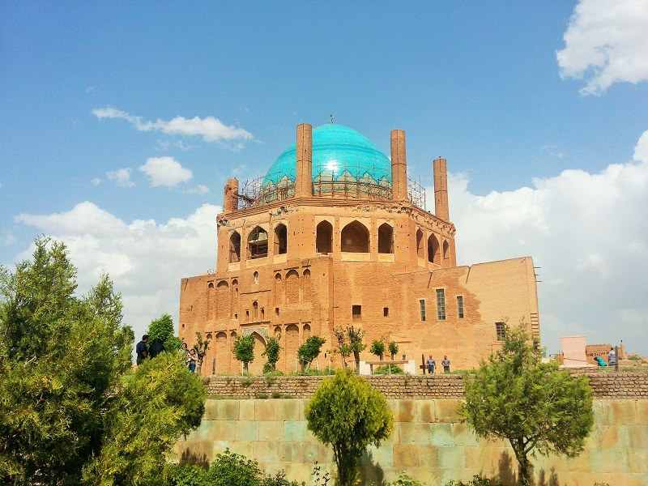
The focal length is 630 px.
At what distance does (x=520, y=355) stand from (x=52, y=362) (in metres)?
9.50

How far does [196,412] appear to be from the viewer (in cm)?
1606

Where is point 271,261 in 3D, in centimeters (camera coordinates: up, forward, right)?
(-100, 3447, -287)

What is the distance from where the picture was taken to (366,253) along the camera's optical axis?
33719 mm

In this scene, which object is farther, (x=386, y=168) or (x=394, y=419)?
(x=386, y=168)

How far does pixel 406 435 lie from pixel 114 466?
9.29 meters

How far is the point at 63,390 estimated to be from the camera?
29.6 feet

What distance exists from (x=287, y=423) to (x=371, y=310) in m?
14.7

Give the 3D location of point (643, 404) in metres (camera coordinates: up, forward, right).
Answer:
(-3.83, 14.87, 7.57)

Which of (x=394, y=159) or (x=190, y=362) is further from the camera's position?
(x=394, y=159)

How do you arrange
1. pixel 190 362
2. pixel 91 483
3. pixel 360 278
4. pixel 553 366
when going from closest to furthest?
1. pixel 91 483
2. pixel 553 366
3. pixel 190 362
4. pixel 360 278

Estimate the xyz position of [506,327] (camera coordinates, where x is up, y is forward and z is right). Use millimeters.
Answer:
(-1935, 14352, 4175)

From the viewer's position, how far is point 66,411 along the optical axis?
357 inches

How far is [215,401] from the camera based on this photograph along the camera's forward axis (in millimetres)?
18938

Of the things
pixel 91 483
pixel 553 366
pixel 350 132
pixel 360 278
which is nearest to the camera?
pixel 91 483

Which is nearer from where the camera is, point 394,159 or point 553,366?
point 553,366

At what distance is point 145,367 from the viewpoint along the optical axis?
14.3 m

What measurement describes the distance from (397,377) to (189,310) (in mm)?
21059

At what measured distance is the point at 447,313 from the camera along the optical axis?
98.3 feet

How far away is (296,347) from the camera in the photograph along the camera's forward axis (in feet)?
105

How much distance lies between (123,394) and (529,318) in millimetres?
21249

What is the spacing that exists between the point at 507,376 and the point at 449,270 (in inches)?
671

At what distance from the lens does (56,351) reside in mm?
9070
